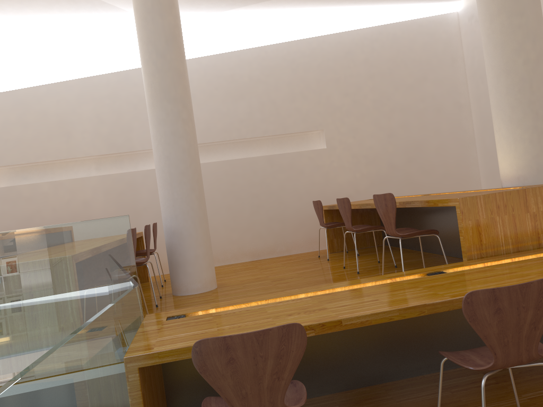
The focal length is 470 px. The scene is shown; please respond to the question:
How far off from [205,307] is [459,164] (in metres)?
5.39

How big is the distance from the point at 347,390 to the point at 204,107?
14.7 feet

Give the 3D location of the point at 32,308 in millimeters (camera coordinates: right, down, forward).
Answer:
(-1223, 538, 2402)

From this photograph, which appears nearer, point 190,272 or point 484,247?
point 484,247

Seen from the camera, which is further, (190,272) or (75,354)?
(190,272)

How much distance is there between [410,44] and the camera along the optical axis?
6.71 metres

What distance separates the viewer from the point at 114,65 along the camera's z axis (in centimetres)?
620

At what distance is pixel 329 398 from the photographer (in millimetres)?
2583

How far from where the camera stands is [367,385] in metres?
2.67

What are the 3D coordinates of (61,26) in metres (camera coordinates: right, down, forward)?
(-2.60, -2.19, 5.82)

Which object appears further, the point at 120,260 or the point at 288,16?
the point at 288,16

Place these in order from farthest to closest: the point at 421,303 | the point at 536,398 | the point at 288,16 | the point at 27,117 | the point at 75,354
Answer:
1. the point at 288,16
2. the point at 27,117
3. the point at 536,398
4. the point at 421,303
5. the point at 75,354

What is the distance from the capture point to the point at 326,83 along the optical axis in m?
6.51

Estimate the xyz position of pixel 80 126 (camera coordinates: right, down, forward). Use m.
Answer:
(-2.43, -0.98, 6.00)

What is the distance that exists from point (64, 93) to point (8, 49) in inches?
36.2

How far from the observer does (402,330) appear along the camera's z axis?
2704 millimetres

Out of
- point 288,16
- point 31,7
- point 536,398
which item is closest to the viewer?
point 536,398

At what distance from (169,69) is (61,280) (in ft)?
8.19

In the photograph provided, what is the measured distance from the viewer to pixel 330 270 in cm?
463

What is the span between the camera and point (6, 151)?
5.86 meters

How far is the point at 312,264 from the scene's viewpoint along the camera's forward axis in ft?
17.1

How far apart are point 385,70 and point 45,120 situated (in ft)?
15.1

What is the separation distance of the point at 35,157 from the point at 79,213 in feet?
2.92
